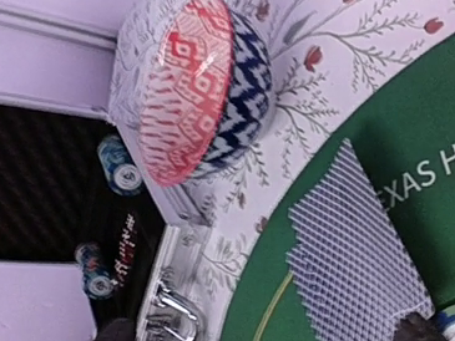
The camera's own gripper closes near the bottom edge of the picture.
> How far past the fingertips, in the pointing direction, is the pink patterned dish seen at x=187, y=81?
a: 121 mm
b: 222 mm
b
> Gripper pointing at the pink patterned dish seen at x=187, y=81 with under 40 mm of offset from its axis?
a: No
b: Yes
a
